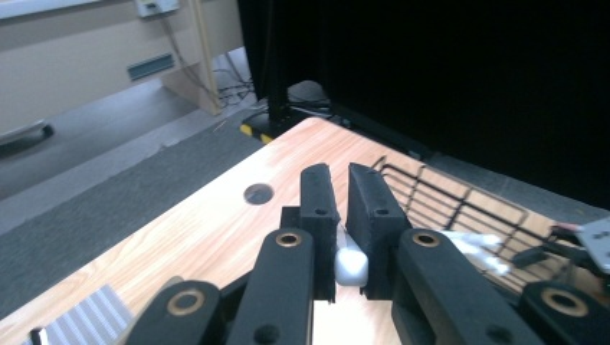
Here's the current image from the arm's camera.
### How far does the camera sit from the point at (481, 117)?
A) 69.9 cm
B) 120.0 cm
B) 120.0 cm

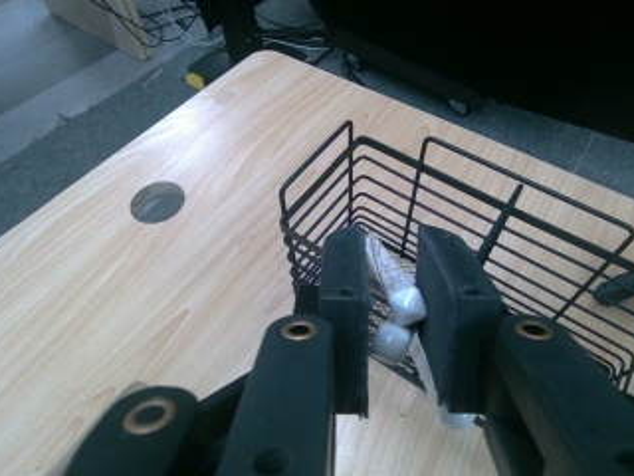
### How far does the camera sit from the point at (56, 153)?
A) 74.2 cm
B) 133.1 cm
B) 133.1 cm

